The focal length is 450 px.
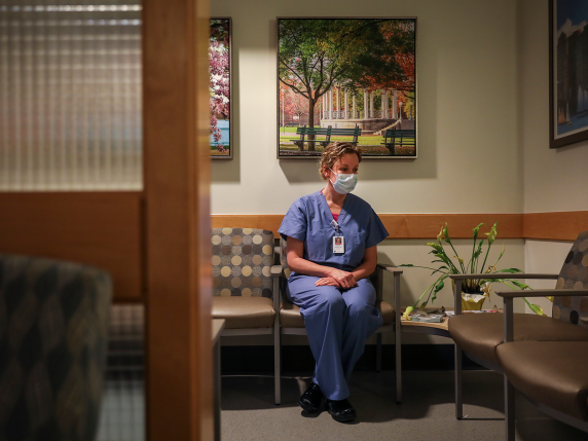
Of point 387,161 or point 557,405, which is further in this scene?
point 387,161

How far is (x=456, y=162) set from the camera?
9.85 feet

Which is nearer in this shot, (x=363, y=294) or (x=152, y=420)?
(x=152, y=420)

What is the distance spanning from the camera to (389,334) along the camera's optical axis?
9.84 ft

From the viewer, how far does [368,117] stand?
2994 mm

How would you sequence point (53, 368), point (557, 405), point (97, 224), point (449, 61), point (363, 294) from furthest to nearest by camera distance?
point (449, 61) > point (363, 294) > point (557, 405) > point (97, 224) > point (53, 368)

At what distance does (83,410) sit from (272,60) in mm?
2694

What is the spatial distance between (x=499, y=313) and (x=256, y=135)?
5.94 feet

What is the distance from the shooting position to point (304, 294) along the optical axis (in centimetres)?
241

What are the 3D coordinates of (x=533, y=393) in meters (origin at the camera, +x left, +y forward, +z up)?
(-0.72, 1.34, -0.52)

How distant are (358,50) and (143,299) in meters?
2.61

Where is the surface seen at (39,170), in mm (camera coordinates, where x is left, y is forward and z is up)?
(458, 832, 91)

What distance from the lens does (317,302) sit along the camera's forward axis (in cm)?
231

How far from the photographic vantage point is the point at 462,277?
2237mm

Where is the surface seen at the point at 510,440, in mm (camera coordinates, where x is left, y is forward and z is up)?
(-839, 1735, -853)

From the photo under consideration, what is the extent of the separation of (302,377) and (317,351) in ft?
2.15

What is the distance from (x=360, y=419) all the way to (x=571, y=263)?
4.06 ft

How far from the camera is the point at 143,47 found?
784mm

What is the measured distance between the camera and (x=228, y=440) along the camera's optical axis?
2012mm

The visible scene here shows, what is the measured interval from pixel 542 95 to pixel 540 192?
1.98 ft

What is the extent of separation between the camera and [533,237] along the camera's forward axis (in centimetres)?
288

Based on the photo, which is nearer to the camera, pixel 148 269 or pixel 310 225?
pixel 148 269

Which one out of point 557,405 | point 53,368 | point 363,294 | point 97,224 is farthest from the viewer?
point 363,294
